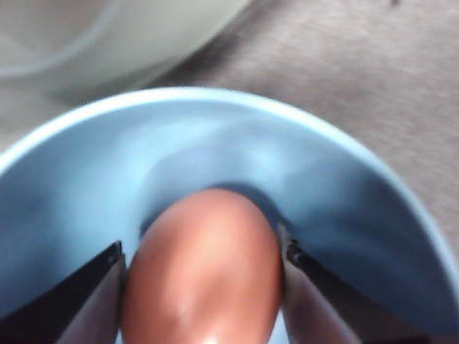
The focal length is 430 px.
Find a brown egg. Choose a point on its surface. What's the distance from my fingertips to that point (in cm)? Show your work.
Where the fingertips would meet: pixel (202, 253), depth ≈ 13.4 cm
Brown egg: pixel (202, 293), depth ≈ 10.3 cm
Ahead = object depth − fingertip depth = 10.3 − 13.4 = -3.1 cm
Right of the fingertips ≈ 0.0 cm
Down from the fingertips ≈ 0.4 cm
Straight-line distance = √(ahead² + right² + down²) = √((-3.1)² + 0.0² + 0.4²) = 3.1 cm
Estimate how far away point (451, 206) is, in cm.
15.0
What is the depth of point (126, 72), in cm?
15.0
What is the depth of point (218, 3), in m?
0.15
